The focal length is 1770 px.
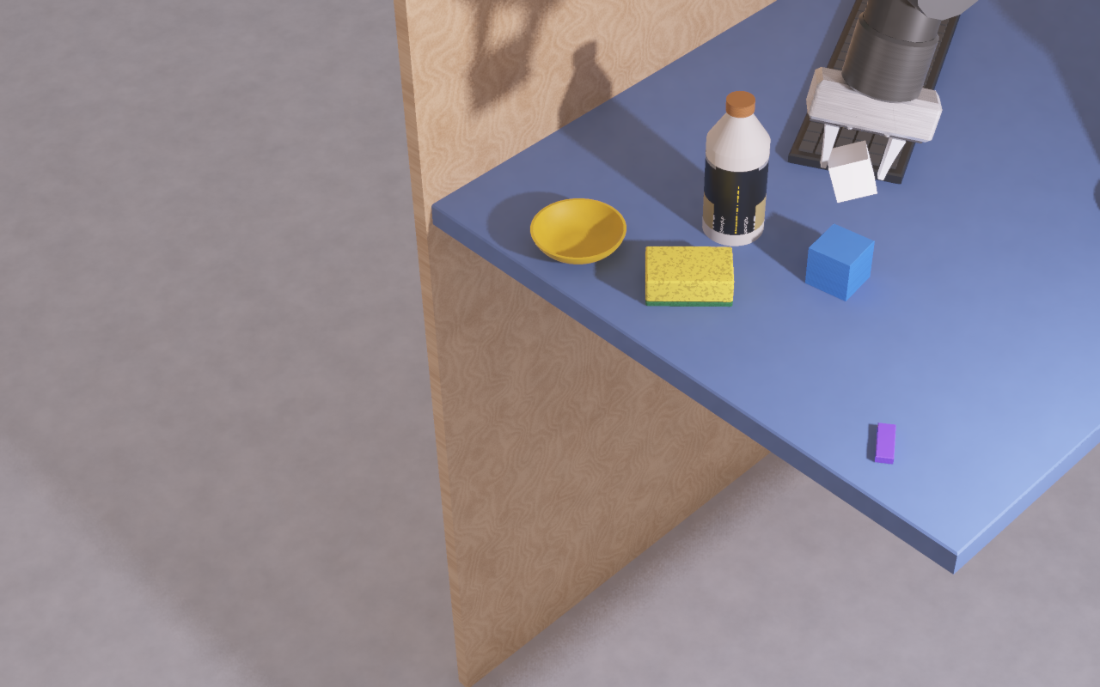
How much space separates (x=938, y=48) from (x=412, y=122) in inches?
26.86

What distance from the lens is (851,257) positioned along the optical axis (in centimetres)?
181.9

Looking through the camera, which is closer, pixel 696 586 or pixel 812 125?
pixel 812 125

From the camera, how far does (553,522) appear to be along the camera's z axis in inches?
99.17

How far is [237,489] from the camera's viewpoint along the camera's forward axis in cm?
288.0

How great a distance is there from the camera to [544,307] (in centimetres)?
223.7

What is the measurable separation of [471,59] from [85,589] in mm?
1249

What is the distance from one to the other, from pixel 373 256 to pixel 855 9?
1.320 m

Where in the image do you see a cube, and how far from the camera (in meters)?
(840, 262), 1.815 meters

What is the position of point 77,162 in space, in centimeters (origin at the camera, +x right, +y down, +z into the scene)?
(-94.3, -36.1, 353.8)

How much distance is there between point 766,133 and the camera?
72.85 inches

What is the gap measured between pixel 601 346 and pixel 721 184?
557 mm

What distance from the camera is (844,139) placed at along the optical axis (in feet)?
6.627

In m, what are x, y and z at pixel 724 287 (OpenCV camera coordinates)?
(0.179, -0.058, 1.822)

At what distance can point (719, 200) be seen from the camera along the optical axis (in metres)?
1.877

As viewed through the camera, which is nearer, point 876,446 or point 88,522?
point 876,446

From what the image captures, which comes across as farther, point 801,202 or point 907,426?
point 801,202

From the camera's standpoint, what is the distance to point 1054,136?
6.701 feet

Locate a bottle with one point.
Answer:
(736, 174)
